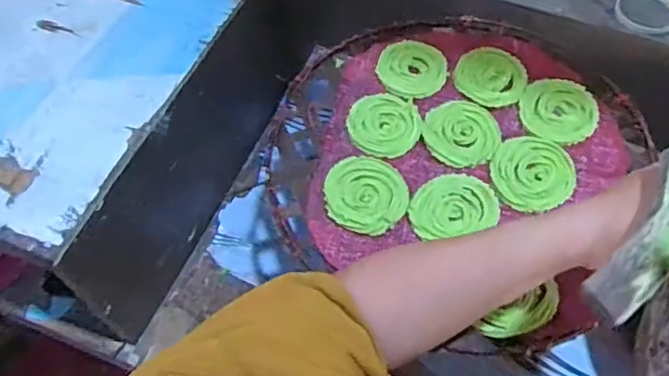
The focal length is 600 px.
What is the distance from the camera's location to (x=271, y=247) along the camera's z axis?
0.783 metres

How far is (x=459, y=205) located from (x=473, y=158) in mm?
59

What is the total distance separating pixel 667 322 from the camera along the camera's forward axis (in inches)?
15.90

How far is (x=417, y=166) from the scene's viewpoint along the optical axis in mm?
595

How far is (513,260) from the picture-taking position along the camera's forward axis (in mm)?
406

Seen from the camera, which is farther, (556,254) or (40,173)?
(40,173)

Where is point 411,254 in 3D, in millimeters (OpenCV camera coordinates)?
(57, 48, 436)

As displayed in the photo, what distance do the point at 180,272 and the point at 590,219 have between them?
520mm

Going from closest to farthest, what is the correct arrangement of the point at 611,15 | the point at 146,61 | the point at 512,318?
the point at 512,318 → the point at 146,61 → the point at 611,15

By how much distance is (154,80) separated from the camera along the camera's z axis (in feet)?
2.019

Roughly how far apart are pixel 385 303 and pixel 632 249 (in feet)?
0.567

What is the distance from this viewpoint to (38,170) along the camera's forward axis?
563 millimetres

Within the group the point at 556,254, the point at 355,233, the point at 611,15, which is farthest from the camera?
the point at 611,15

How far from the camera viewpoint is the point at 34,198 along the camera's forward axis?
54.1 centimetres

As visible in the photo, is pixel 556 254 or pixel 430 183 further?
pixel 430 183

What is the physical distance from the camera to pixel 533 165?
0.581 meters

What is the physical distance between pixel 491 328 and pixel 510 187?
0.148 meters

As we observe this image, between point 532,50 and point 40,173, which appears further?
point 532,50

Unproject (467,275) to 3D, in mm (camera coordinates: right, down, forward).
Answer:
(93, 61, 414)

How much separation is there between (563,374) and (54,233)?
0.554 metres

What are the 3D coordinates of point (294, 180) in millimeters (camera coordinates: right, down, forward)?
(-38, -8, 585)

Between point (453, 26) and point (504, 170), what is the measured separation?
0.205 meters

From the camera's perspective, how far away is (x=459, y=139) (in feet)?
1.981
